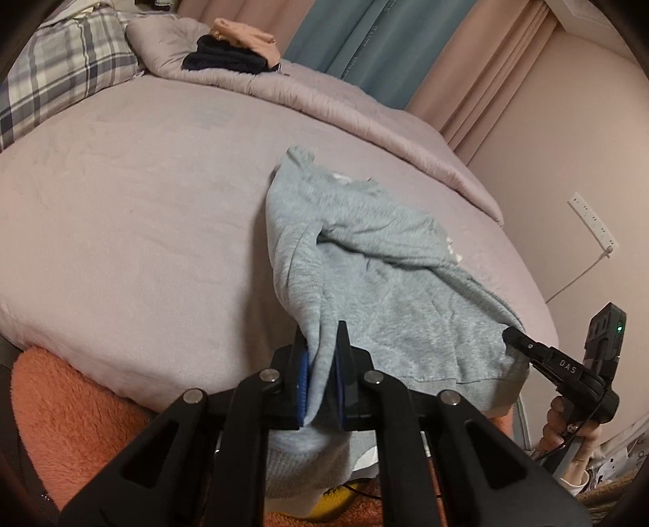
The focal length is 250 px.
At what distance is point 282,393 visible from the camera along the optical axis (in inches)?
2.83

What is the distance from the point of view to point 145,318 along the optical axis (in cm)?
15.1

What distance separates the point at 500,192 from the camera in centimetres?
132.4

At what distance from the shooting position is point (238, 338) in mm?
181

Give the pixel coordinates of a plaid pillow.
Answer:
[61,65]

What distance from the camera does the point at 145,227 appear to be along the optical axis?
198mm

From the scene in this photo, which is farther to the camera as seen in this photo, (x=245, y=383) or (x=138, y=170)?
(x=138, y=170)

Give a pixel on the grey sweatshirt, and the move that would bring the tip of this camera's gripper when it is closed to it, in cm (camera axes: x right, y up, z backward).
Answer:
(365, 251), offset (4.1, 4.8, -11.7)

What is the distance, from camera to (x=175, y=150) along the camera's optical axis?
29.7cm

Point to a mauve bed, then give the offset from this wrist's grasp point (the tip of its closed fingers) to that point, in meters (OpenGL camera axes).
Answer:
(122, 195), offset (-0.227, 0.114, -0.073)

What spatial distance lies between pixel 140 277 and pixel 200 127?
13.44 inches

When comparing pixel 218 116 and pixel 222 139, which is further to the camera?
pixel 218 116

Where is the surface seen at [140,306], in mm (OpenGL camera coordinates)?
(-143, -32, -154)

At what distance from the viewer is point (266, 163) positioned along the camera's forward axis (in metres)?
0.38

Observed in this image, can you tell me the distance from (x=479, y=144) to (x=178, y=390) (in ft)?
6.81

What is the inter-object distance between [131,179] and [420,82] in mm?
1652

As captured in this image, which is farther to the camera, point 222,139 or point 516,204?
point 516,204

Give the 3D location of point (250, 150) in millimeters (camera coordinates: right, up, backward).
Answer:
(-127, 196, -382)

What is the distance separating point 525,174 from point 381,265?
5.312 feet

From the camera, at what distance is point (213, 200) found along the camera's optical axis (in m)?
0.27
